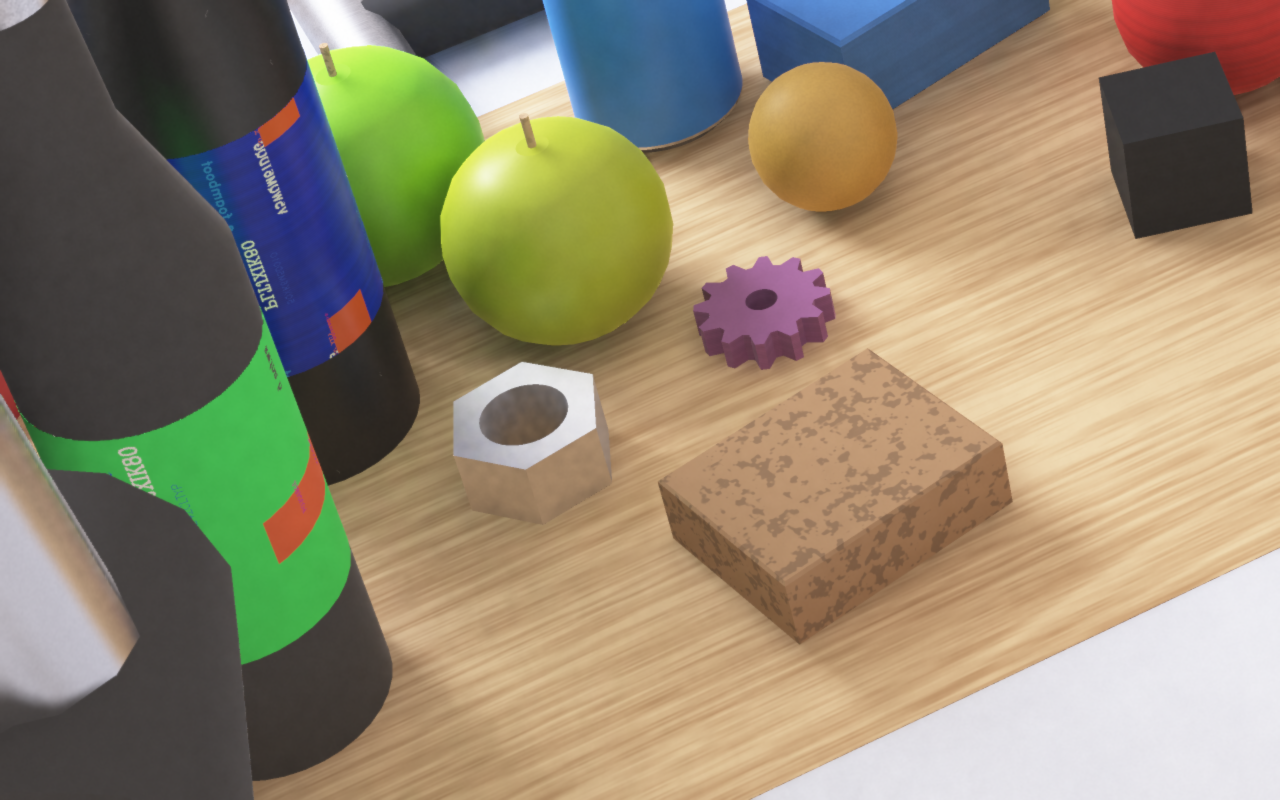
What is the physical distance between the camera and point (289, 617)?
70.9cm

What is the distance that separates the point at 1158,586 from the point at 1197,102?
0.512 feet

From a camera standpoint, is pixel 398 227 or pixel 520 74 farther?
pixel 520 74

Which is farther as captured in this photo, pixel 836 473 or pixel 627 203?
pixel 627 203

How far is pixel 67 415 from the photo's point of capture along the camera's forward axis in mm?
661

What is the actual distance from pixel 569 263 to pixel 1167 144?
0.542 ft

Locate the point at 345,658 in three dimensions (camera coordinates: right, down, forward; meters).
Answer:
(-0.072, 0.063, 0.728)

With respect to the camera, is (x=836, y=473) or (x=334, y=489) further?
(x=334, y=489)

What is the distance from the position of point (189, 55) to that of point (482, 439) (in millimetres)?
131

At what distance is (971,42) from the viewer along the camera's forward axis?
2.951 feet

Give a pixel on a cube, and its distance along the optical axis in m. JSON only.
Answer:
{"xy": [1176, 145], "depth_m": 0.805}

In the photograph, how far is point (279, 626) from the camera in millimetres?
708

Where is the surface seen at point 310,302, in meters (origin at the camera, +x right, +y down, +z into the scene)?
(-0.087, -0.026, 0.781)

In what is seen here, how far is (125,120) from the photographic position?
2.134ft

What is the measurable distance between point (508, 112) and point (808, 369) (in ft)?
0.568

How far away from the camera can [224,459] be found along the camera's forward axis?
0.676 metres

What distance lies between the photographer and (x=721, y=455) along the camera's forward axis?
0.759m

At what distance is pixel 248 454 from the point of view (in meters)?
0.680

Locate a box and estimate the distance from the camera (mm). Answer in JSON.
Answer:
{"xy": [835, 493], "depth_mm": 739}
